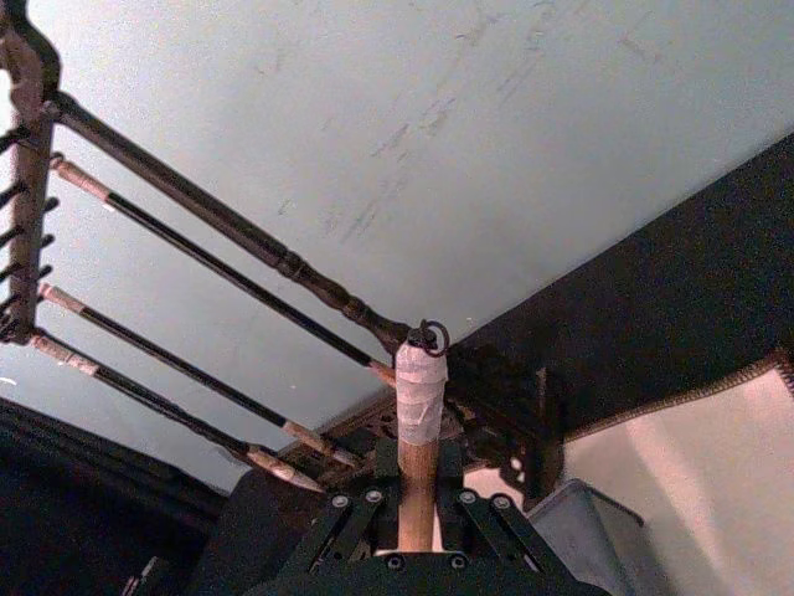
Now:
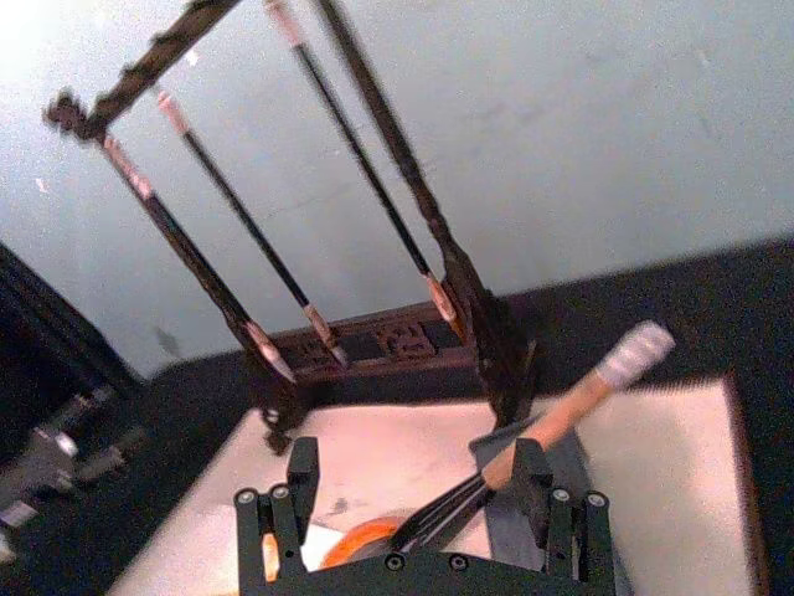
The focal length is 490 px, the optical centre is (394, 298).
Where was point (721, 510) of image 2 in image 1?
out of view
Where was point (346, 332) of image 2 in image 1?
[339, 433]
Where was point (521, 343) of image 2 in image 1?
[527, 379]
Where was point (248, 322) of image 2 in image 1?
[249, 452]
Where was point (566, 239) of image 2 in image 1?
[543, 228]
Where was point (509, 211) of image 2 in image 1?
[469, 225]
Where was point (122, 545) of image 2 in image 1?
out of view
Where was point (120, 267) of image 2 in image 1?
hidden
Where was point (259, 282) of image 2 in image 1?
[277, 379]
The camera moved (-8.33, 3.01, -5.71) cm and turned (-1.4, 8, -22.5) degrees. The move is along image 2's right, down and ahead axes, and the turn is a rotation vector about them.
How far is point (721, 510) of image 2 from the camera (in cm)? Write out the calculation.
Same point in image 1: out of view, so can't triangulate
Depth: about 24.6 cm
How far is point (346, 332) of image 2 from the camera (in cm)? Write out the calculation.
Same point in image 1: (339, 433)
Lens distortion: small
Corrected for the turn = (339, 433) rotated by (1.4, -8, 22.5) degrees = (223, 379)
Disparity in x = 223 - 346 = -123 px
Pixels from centre = 223 - 394 = -171 px
Depth = (focal length * move right - pixels from centre * move ahead) / disparity = (490 * (-8.33) - (-171) * (-5.71)) / (-123) = (-4081.7 - 976.41) / (-123) = -5058.11 / (-123) = 41.1 cm
